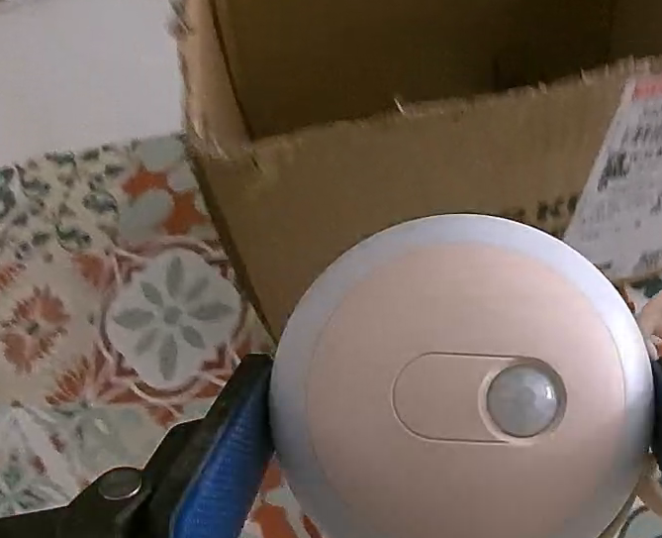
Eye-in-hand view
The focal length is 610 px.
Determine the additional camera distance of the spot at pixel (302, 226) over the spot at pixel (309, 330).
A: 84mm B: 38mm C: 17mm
A
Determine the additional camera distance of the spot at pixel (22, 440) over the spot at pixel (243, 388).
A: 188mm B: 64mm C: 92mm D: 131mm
A
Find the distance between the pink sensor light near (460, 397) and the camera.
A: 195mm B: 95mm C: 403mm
B
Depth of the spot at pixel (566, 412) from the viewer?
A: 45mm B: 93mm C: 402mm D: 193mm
B
